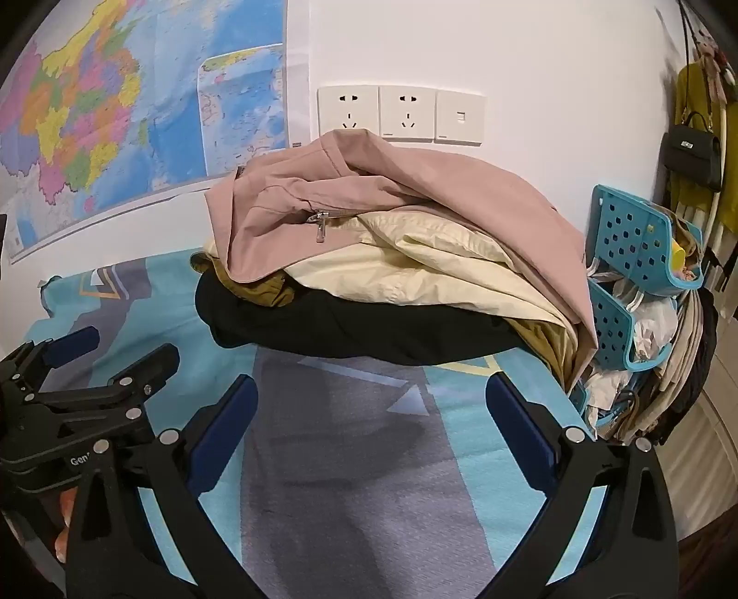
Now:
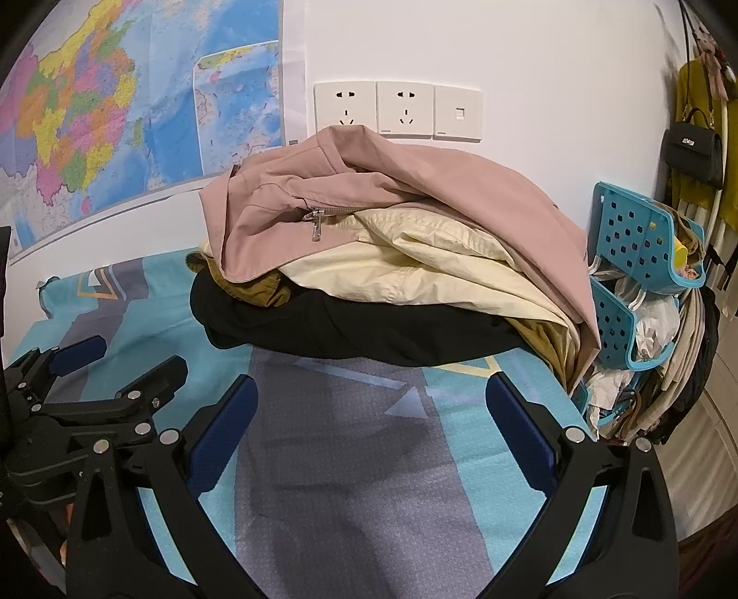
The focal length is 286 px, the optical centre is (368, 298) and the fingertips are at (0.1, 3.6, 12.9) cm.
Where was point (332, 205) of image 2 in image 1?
[336, 207]
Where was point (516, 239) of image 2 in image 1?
[515, 242]
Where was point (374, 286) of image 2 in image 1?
[377, 287]
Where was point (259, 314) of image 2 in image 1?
[264, 313]
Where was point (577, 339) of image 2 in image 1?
[575, 339]
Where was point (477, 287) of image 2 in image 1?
[477, 288]
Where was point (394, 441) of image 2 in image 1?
[397, 438]
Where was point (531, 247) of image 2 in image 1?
[530, 249]
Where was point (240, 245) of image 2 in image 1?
[246, 246]
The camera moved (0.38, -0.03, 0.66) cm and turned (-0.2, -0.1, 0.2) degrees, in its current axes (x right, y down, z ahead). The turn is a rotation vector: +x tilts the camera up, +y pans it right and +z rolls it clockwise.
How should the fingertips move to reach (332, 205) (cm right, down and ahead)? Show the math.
Match in image 1: (336, 207)
Lens distortion: small
With the camera's turn undone = (336, 207) rotated by (0.2, 0.1, -0.2) degrees = (336, 206)
Disparity in x = 336 − 332 = 4 px, too small to triangulate
Estimated depth ≈ 25.6 cm
Right of the camera ≈ -3.4 cm
Down from the camera ≈ -8.7 cm
Offset = (right, down, depth) − fingertips = (-3.4, -8.7, 25.6) − (0.1, 3.6, 12.9) = (-3.5, -12.3, 12.7) cm
Is that point where the fingertips would close? no
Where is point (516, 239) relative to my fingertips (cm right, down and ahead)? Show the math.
Match in image 1: (515, 242)
Lens distortion: too large to triangulate
Estimated depth ≈ 21.7 cm
Right of the camera ≈ 12.7 cm
Down from the camera ≈ -5.0 cm
Offset = (right, down, depth) − fingertips = (12.7, -5.0, 21.7) − (0.1, 3.6, 12.9) = (12.6, -8.6, 8.8) cm
Is that point where the fingertips would close? no
